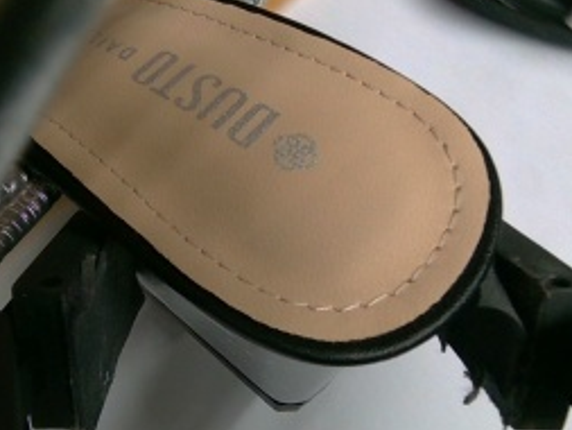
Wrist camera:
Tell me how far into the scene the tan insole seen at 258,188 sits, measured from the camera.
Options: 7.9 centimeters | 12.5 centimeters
7.9 centimeters
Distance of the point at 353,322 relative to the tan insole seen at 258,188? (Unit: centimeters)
2.6 centimeters
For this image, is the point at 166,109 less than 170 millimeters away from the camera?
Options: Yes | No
Yes
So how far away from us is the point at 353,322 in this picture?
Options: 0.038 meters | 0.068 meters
0.068 meters
